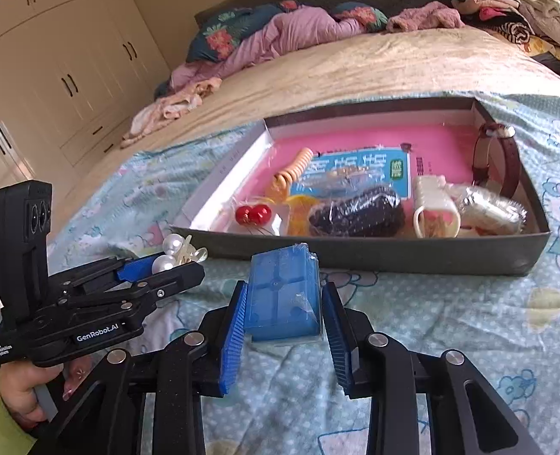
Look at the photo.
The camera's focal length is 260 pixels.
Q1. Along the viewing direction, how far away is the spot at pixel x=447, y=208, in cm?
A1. 12.1

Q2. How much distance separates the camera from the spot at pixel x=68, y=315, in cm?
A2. 11.0

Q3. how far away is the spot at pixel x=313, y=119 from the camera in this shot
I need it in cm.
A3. 33.7

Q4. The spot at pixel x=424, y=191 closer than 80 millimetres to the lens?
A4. no

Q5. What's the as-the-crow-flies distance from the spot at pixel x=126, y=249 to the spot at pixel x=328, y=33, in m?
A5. 1.399

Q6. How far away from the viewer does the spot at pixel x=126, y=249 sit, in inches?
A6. 11.1

